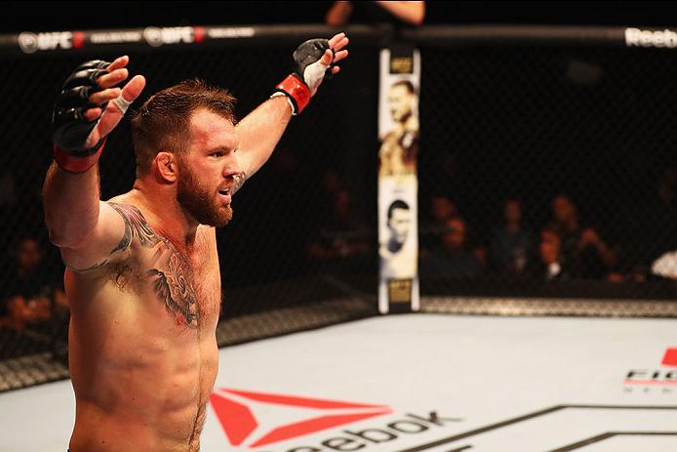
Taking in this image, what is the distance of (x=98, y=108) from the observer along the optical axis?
2.58 metres

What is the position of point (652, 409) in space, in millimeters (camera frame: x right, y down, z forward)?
(1052, 615, 6170)

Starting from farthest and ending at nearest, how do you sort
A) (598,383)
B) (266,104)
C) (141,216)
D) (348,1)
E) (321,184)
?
(321,184)
(348,1)
(598,383)
(266,104)
(141,216)

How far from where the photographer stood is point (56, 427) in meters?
5.98

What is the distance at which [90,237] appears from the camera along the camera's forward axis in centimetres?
285

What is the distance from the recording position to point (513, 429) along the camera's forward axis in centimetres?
584

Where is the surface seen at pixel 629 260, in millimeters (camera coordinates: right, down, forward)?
(1723, 202, 10883)

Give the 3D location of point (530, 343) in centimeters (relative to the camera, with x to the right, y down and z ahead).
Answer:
(81, 50, 780)

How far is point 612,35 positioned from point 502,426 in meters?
2.94

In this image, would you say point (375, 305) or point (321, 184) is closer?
point (375, 305)

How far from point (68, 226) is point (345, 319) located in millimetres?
5900

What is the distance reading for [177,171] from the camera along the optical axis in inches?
135

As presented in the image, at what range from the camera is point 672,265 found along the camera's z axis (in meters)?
9.92

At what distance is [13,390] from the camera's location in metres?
6.77

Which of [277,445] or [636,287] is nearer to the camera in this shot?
[277,445]

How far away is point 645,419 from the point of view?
19.6ft

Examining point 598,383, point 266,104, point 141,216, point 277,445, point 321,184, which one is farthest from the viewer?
point 321,184

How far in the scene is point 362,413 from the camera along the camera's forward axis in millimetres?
6125

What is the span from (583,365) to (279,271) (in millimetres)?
3467

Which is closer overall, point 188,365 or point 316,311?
point 188,365

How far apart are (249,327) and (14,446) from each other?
2.68 m

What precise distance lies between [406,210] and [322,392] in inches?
88.7

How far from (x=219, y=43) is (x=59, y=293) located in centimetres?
154
